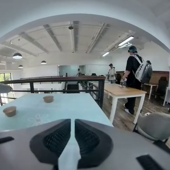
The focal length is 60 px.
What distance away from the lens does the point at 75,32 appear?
327.8 cm

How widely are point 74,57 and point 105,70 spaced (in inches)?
123.24

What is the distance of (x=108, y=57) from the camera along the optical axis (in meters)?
5.972

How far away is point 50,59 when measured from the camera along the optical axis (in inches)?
210.72

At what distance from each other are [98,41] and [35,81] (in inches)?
188.47

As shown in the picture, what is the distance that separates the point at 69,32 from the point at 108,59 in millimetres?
4211

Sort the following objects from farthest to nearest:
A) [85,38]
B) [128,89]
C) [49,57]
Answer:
[49,57], [85,38], [128,89]

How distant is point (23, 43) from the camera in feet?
9.057

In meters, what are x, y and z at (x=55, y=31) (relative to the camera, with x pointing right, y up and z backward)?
(-1.615, 3.236, -2.975)

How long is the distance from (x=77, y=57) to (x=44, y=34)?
3284mm

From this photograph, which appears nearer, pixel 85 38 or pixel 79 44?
pixel 85 38

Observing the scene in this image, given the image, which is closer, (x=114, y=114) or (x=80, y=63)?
(x=114, y=114)

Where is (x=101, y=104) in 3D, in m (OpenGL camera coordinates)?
(0.312, -0.355, -1.149)

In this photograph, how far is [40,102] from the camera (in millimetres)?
540

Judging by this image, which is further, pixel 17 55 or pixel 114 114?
pixel 17 55

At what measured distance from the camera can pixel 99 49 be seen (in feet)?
18.485

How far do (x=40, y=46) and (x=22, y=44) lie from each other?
142.1cm

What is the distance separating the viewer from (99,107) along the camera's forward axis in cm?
54.1

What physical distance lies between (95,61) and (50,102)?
593.0cm

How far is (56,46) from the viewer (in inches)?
188.09

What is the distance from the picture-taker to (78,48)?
5.534m

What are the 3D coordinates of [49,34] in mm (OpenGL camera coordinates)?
(-1965, 3058, -2963)

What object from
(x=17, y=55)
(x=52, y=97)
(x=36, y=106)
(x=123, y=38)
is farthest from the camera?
(x=123, y=38)
